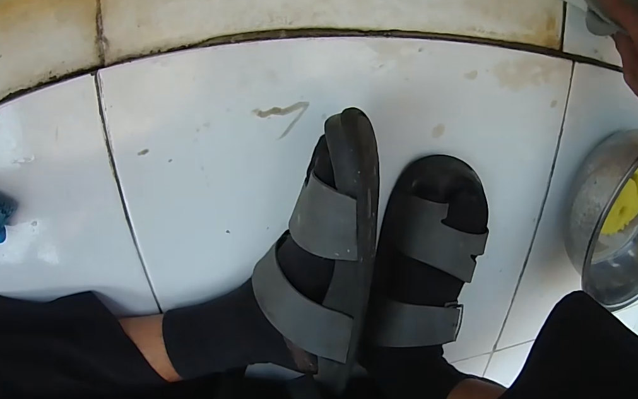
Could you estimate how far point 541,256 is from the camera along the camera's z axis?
401mm

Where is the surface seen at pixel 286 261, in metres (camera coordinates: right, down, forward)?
(-0.023, 0.042, 0.268)

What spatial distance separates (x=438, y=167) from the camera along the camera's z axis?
12.32 inches

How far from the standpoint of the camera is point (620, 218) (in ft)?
1.117

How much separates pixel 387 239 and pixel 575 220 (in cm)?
19.4

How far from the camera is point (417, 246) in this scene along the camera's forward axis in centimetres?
30.5

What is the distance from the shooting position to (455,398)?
0.822ft

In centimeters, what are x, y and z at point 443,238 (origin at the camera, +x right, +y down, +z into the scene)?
(10.0, 3.0, 30.2)

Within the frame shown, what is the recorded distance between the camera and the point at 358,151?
0.697ft

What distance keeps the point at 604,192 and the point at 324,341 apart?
0.281 meters

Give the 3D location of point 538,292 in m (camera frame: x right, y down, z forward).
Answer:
(0.282, 0.113, 0.433)

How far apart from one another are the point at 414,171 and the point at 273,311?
0.157m

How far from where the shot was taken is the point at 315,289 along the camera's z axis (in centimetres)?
26.1

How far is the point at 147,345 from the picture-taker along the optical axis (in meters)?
0.299

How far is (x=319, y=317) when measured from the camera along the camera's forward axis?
0.271m
